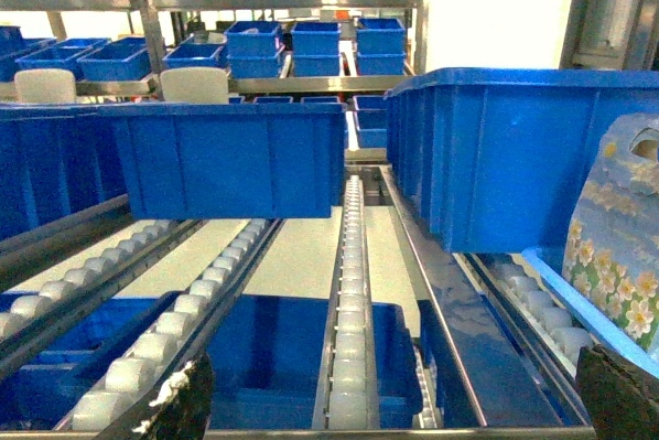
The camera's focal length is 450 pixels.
Is the gap between the fingertips and the flower gift bag near (634, 244) smaller than 60 cm?
1) No 2) Yes
2)
